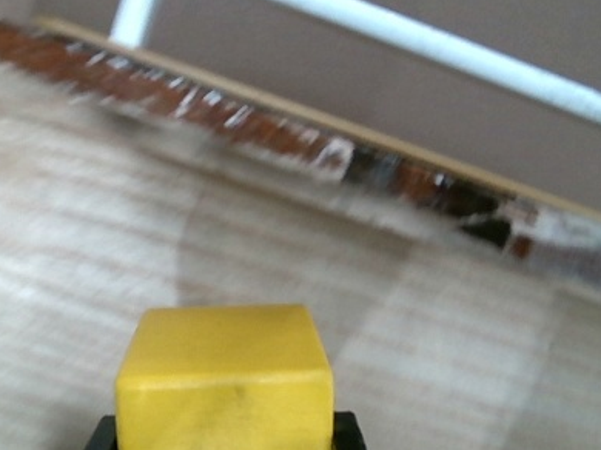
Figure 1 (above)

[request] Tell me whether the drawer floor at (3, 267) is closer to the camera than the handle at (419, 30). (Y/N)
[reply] N
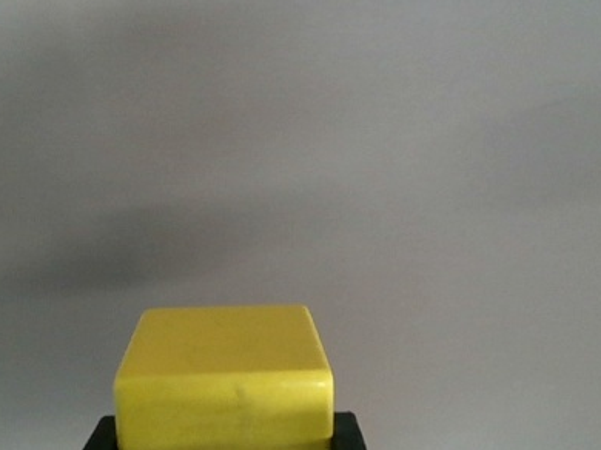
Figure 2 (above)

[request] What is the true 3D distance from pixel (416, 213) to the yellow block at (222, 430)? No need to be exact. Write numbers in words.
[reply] twenty-four centimetres
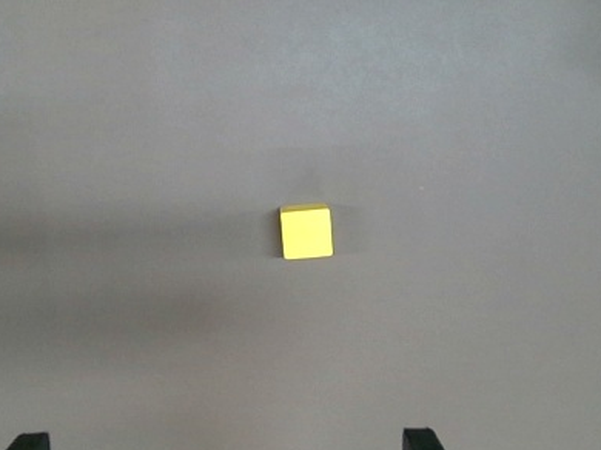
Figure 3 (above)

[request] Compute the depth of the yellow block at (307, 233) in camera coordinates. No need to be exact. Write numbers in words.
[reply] sixty centimetres
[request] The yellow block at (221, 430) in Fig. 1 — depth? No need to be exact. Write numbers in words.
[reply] thirteen centimetres
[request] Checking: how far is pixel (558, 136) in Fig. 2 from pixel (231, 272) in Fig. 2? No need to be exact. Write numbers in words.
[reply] twenty centimetres
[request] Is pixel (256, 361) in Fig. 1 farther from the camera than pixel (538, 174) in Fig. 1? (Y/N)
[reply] N
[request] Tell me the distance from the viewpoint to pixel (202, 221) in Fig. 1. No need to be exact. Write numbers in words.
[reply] nineteen centimetres
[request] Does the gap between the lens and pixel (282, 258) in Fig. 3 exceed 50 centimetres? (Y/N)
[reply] Y
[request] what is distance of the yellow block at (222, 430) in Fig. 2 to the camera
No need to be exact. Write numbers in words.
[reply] thirteen centimetres
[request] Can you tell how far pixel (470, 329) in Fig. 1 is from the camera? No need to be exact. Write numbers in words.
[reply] twenty-one centimetres
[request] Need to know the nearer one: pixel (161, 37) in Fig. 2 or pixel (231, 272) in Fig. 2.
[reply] pixel (161, 37) in Fig. 2
